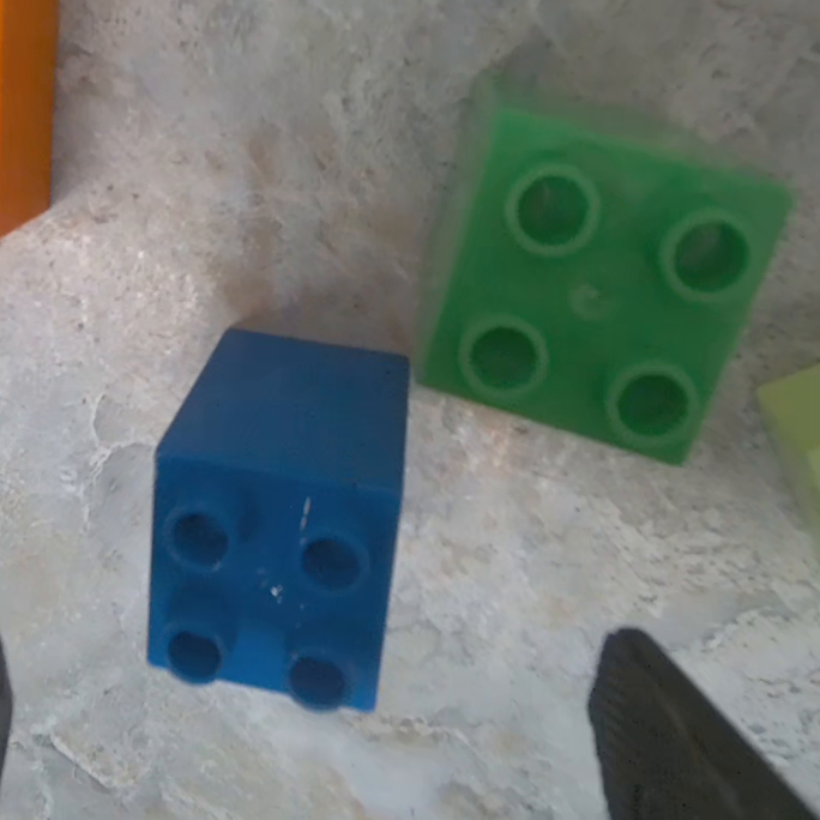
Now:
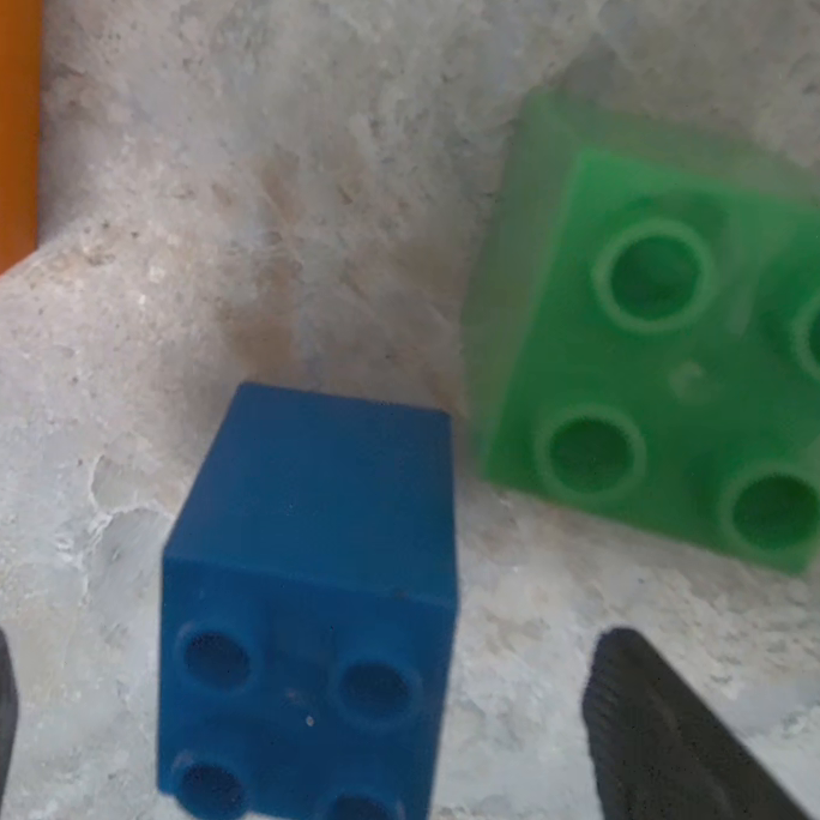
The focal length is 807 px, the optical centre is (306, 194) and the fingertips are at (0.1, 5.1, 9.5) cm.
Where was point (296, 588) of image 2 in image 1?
[267, 480]
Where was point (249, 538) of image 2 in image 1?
[229, 439]
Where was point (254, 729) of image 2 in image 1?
[230, 602]
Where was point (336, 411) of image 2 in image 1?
[309, 349]
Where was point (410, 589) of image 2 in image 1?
[363, 482]
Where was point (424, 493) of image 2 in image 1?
[381, 414]
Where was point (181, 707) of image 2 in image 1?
[169, 582]
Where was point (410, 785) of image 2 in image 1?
[361, 648]
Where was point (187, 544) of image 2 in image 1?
[175, 445]
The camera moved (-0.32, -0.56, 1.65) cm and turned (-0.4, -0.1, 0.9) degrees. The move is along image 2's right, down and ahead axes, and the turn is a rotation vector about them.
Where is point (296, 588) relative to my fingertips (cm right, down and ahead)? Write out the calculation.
Match in image 1: (267, 480)
Lens distortion: small
With the camera's turn undone = (267, 480) rotated by (0.4, 0.1, -0.9) degrees = (273, 474)
Disparity in y = 474 - 588 = -114 px
Pixels from centre = 474 - 194 = 280 px
Depth = (focal length × move down - pixels from centre × move ahead) / disparity = (807 × (-0.56) - 280 × 1.65) / (-114) = (-451.92 - 462) / (-114) = -913.92 / (-114) = 8.0 cm
Right of the camera ≈ -0.1 cm
Down from the camera ≈ 3.6 cm
From the fingertips = (right, down, depth) - fingertips = (-0.1, 3.6, 8.0) - (0.1, 5.1, 9.5) = (-0.2, -1.5, -1.5) cm
Between the fingers? no
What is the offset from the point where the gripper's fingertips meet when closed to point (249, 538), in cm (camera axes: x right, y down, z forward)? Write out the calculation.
Match in image 1: (229, 439)
Lens distortion: small
With the camera's turn undone = (229, 439) rotated by (0.4, 0.1, -0.9) degrees = (234, 434)
Disparity in y = 434 - 538 = -104 px
Pixels from centre = 434 - 194 = 240 px
Depth = (focal length × move down - pixels from centre × move ahead) / disparity = (807 × (-0.56) - 240 × 1.65) / (-104) = (-451.92 - 396) / (-104) = -847.92 / (-104) = 8.2 cm
Right of the camera ≈ -0.6 cm
Down from the camera ≈ 3.2 cm
From the fingertips = (right, down, depth) - fingertips = (-0.6, 3.2, 8.2) - (0.1, 5.1, 9.5) = (-0.7, -1.9, -1.3) cm
Between the fingers? no
